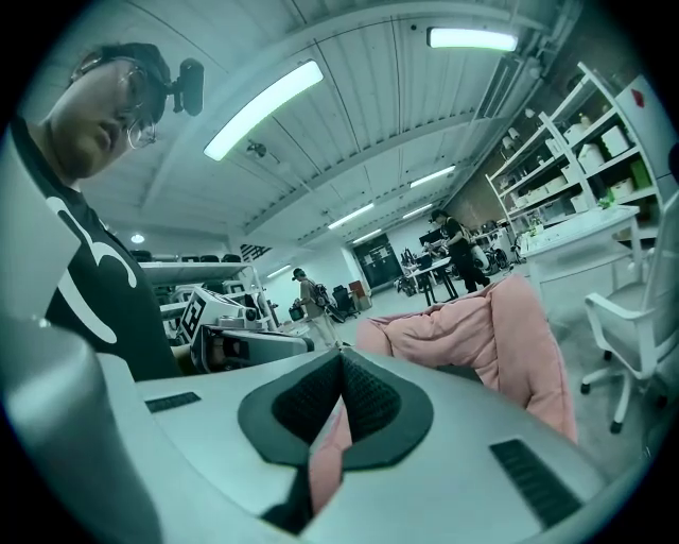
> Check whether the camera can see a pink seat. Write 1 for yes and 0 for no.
1
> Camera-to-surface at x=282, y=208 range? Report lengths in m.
Approximately 2.8 metres
